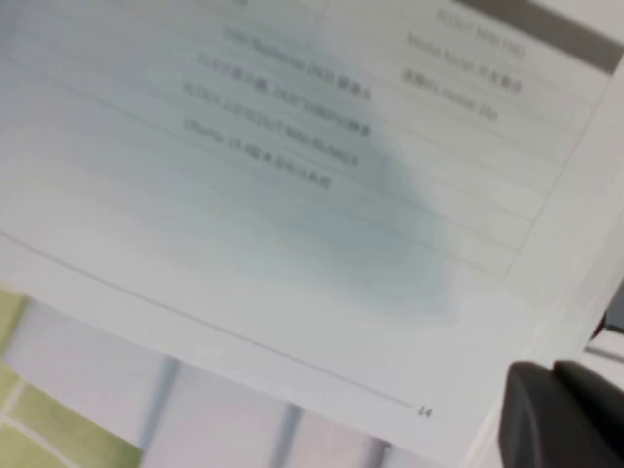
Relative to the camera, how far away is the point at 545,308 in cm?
15.3

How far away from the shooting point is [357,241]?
150mm

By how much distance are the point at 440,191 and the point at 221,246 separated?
2.25 inches

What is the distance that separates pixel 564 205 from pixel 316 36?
0.074 metres

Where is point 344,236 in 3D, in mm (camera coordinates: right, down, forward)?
(9, -3, 150)

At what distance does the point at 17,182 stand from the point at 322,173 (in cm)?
8.5

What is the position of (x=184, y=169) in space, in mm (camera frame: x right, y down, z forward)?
(-32, -20, 153)

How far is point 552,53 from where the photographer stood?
5.60 inches

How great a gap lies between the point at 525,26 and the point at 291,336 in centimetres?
9.6

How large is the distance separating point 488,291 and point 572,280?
0.021m

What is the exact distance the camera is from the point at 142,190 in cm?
15.6

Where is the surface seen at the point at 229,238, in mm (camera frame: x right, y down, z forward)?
(-21, -2, 153)

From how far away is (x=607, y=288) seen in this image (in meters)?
0.153

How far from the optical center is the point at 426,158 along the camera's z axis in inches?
5.78

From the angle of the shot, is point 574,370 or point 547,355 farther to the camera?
point 547,355

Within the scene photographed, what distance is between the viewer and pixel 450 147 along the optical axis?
146mm

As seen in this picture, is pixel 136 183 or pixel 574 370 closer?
pixel 574 370

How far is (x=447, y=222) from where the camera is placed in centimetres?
14.8

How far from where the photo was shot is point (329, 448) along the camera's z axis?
0.544 feet

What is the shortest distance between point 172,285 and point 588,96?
114 mm

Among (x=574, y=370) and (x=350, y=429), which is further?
(x=350, y=429)
